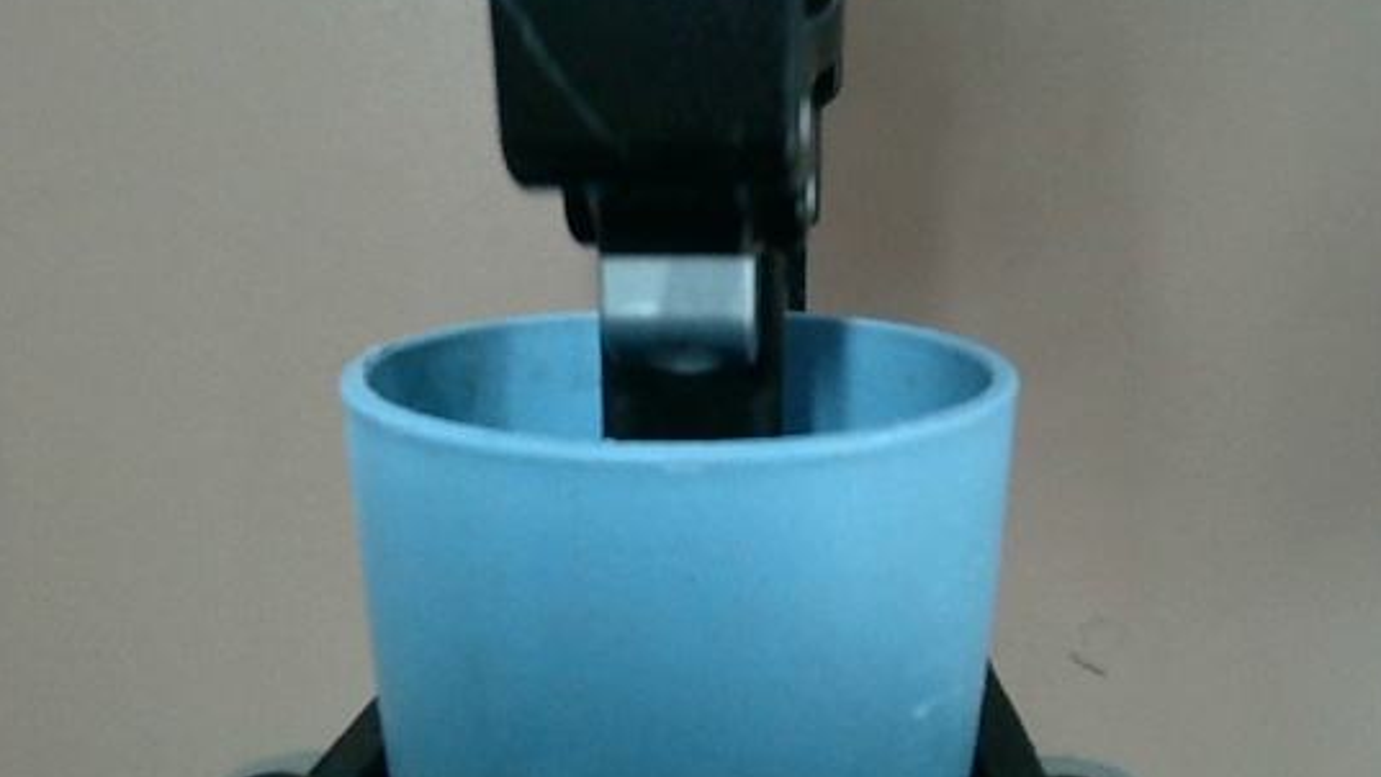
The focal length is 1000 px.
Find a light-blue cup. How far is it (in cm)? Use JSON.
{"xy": [682, 667], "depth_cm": 8.6}
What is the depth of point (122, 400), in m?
0.419
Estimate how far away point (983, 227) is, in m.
0.440
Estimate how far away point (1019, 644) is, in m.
0.448
